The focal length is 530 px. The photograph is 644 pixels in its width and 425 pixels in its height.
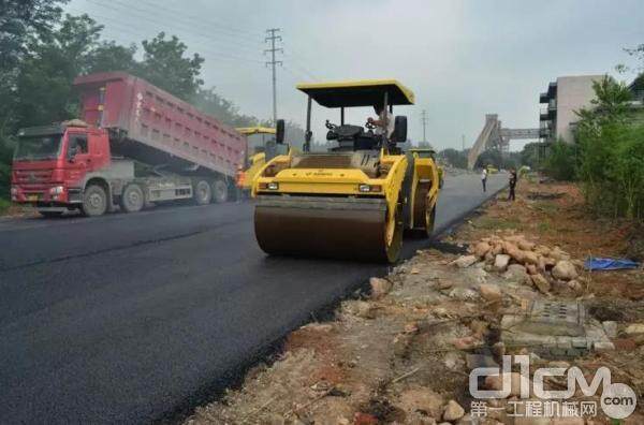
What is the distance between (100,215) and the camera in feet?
46.1

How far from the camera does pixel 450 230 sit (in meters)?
10.3

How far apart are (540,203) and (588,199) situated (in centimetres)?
404

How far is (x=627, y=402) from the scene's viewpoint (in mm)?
2879

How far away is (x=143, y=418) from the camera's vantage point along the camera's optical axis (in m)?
2.85

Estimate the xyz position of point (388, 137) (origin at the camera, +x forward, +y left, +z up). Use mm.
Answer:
(7223, -900, 1017)

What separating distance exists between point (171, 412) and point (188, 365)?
62cm

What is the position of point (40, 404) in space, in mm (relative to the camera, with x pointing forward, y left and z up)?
(3006, 1599, -1087)

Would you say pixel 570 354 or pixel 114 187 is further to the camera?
pixel 114 187

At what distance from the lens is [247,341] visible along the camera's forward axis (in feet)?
13.1

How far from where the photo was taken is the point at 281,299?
5113 mm

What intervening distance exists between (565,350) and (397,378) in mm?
1174

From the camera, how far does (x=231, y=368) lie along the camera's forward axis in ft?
11.5

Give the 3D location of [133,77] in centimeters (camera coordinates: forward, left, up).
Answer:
(1432, 509, 364)

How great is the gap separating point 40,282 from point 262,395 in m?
3.83

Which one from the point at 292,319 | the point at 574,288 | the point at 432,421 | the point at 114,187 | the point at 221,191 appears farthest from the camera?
the point at 221,191

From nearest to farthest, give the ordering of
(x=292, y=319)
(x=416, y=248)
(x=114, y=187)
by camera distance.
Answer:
(x=292, y=319)
(x=416, y=248)
(x=114, y=187)

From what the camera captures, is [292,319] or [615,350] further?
[292,319]

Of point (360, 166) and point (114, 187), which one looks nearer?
point (360, 166)

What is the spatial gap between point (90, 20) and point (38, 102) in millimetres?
7925

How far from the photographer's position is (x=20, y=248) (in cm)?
823

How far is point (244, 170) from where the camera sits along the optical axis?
19250mm

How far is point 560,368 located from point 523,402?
21.7 inches
